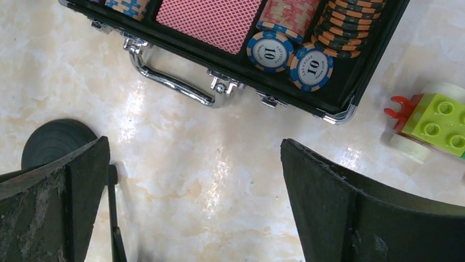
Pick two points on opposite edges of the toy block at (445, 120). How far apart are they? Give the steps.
Actual size: about 3.3 cm
Edges: (434, 146), (454, 100)
Size in the image = sqrt((454 - 434)^2 + (146 - 100)^2) = 50 px
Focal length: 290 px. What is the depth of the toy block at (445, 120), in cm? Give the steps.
Distance = focal length * actual size / size in the image = 290 * 3.3 / 50 = 19.1 cm
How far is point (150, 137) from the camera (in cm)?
30.2
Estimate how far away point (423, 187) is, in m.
0.231
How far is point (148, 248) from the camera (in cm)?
30.2
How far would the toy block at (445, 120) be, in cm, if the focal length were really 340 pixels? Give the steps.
Distance = focal length * actual size / size in the image = 340 * 3.3 / 50 = 22.4 cm
